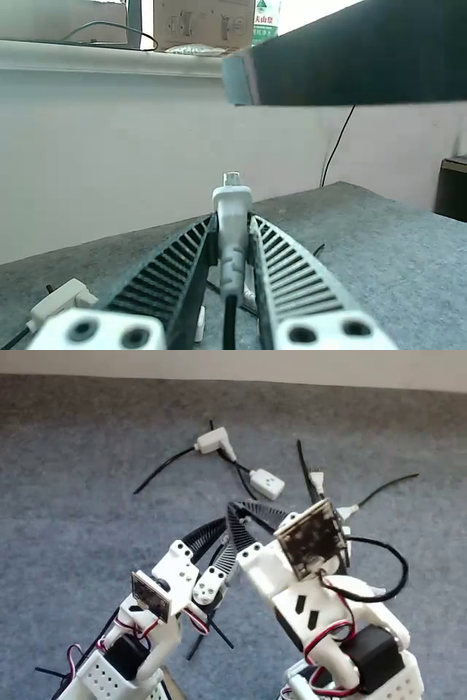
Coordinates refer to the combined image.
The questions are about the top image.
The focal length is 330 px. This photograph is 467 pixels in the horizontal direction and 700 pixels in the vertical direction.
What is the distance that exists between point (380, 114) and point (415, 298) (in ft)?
1.837

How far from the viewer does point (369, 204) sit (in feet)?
2.548

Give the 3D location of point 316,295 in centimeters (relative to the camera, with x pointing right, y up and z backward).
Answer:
(2.1, -3.1, -8.5)

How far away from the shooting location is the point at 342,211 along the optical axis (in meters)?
0.717

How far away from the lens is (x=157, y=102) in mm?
521

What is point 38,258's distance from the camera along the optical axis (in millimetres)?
464

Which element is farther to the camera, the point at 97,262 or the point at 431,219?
the point at 431,219

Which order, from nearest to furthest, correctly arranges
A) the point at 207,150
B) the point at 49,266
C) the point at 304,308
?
1. the point at 304,308
2. the point at 49,266
3. the point at 207,150

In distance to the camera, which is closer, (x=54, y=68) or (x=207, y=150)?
(x=54, y=68)

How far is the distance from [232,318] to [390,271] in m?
0.450

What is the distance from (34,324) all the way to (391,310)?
0.387 m

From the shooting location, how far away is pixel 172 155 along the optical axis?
21.84 inches

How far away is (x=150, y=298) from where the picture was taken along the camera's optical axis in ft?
0.286

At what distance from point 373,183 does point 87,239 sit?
0.760 meters

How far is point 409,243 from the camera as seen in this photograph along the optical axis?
1.904 feet

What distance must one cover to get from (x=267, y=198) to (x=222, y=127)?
8.05 inches

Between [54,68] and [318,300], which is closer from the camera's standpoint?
[318,300]

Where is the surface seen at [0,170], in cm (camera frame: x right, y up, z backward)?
(-29.6, 0.6, -41.9)

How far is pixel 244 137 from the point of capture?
2.089 feet

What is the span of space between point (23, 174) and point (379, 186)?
2.857 feet

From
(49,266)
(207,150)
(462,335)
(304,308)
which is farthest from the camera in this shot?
(207,150)

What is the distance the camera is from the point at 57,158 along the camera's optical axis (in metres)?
0.455

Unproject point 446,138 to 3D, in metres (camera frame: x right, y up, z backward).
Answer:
(0.711, 0.122, -1.109)
